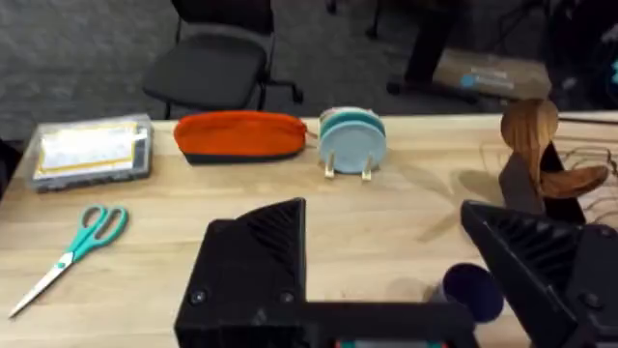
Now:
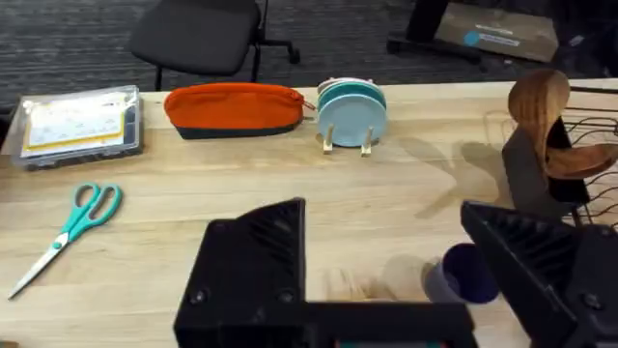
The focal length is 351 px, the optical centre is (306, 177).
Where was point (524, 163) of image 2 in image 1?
[520, 187]
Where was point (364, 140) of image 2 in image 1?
[364, 167]
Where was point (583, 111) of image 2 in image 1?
[574, 141]
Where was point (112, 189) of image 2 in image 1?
[119, 211]
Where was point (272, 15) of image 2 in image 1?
[278, 60]
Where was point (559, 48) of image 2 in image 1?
[553, 90]
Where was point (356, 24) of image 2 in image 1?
[357, 67]
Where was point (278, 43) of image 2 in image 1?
[283, 84]
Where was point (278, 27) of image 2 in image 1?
[283, 70]
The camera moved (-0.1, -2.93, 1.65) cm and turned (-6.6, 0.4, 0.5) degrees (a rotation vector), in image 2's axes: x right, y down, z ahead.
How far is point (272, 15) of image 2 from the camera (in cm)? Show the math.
Match in image 1: (278, 60)
Lens distortion: small
Without the rotation = (278, 60) rotated by (6.6, -0.4, -0.5) degrees = (273, 13)
Shift in y = 13 - 15 = -2 px, too small to triangulate
Estimated depth: about 205.1 cm
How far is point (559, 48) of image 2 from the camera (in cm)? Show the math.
Match in image 1: (553, 90)
Lens distortion: small
Without the rotation = (553, 90) rotated by (6.6, -0.4, -0.5) degrees = (557, 44)
Shift in y = 44 - 48 = -4 px, too small to triangulate
Estimated depth: about 193.2 cm
